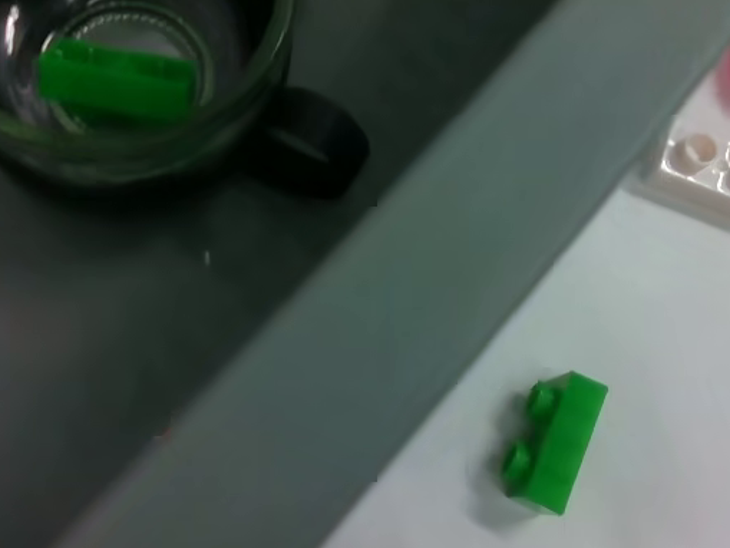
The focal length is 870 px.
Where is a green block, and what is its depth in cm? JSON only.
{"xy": [116, 79], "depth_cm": 19.0}
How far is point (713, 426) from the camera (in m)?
0.219
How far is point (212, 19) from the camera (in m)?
0.211
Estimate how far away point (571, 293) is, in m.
0.222
